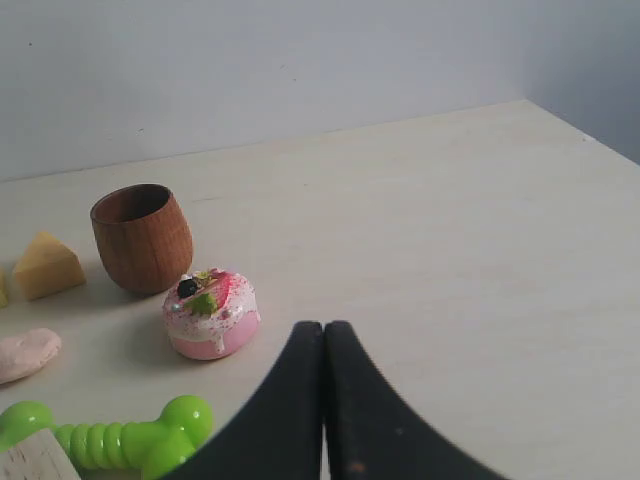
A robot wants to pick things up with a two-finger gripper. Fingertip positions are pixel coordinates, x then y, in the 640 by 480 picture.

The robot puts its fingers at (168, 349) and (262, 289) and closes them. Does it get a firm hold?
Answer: Yes

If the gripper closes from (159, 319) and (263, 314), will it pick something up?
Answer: Yes

